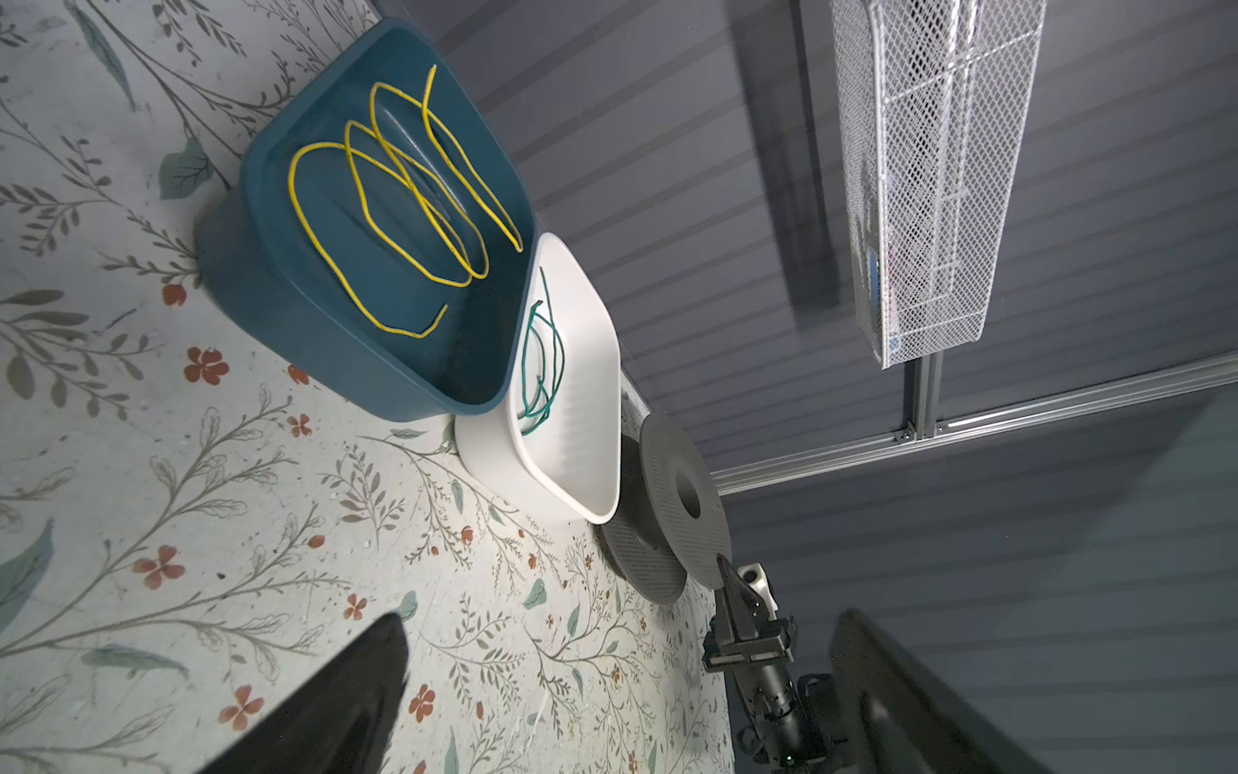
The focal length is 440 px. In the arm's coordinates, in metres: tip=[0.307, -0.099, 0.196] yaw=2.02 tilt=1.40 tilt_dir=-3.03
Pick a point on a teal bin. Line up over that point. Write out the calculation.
Teal bin: pixel (273, 283)
Where the gripper would land: (156, 710)
Gap right in the picture ≈ -0.062 m (measured parallel to the ground, though from here the point appears right of the landing spot)
Gap up in the picture ≈ 0.124 m
Picture right, in the arm's axes = (cos(yaw), sin(yaw)) = (cos(2.02), sin(2.02)) = (-0.434, 0.901)
Picture up, in the arm's axes = (-sin(yaw), cos(yaw)) = (-0.901, -0.434)
Move = gap right × picture right + gap up × picture up = -0.062 × (-0.434, 0.901) + 0.124 × (-0.901, -0.434) = (-0.085, -0.110) m
Goal = tip + move = (0.307, -0.099) + (-0.085, -0.110) = (0.222, -0.209) m
Distance to move = √((-0.085)² + (-0.110)²) = 0.139 m
Lined up before the move (within 0.02 m)? 0.139 ≥ 0.02, so no
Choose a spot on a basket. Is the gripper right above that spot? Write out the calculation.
Basket: pixel (935, 60)
Where the gripper would land: (156, 710)
Gap right in the picture ≈ 0.090 m
Gap up in the picture ≈ 0.348 m
Picture right, in the arm's axes = (cos(yaw), sin(yaw)) = (cos(2.02), sin(2.02)) = (-0.434, 0.901)
Picture up, in the arm's axes = (-sin(yaw), cos(yaw)) = (-0.901, -0.434)
Move = gap right × picture right + gap up × picture up = 0.090 × (-0.434, 0.901) + 0.348 × (-0.901, -0.434) = (-0.353, -0.070) m
Goal = tip + move = (0.307, -0.099) + (-0.353, -0.070) = (-0.046, -0.169) m
Distance to move = √((-0.353)² + (-0.070)²) = 0.360 m
Lined up (within 0.02 m)? 0.360 ≥ 0.02, so no
